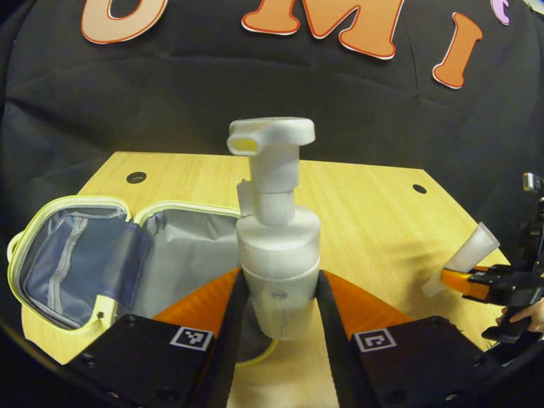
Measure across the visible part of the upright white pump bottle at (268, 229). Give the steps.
True span ~ 4.1 cm
Edge pixels: (236, 232), (320, 226)
Span in pixels = sqrt((320 - 236)**2 + (232 - 226)**2) = 84 px
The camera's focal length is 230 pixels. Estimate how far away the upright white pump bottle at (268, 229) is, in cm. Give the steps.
Distance from the camera = focal length * true span / span in pixels = 230 * 4.1 / 84 = 11.2 cm
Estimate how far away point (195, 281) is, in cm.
32.4
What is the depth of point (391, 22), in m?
0.38
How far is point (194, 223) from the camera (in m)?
0.40
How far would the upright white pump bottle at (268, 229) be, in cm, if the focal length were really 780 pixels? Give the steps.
Distance from the camera = focal length * true span / span in pixels = 780 * 4.1 / 84 = 38.1 cm
